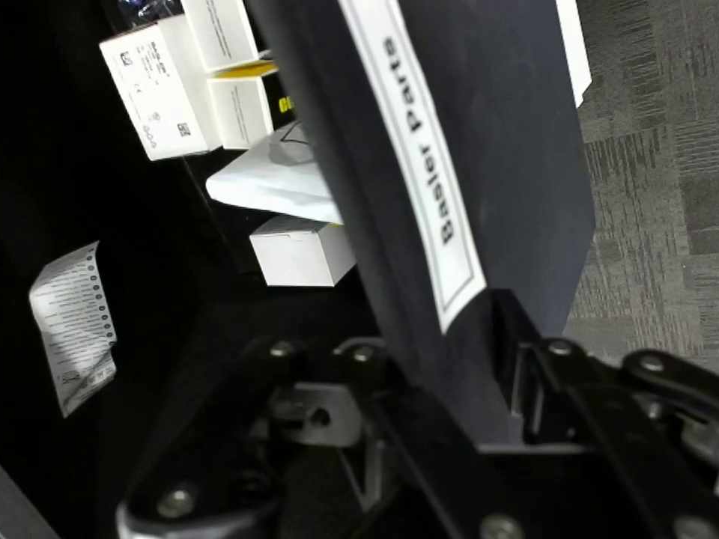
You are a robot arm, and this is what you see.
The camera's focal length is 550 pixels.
Can you tell how far point (17, 490) is from the camera, in mm? Depth: 253 mm.
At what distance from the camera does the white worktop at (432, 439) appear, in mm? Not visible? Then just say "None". None
Which one is closer up, the white label at (417, 158) or point (705, 134)? Not visible? Then just say "None". Closer: the white label at (417, 158)
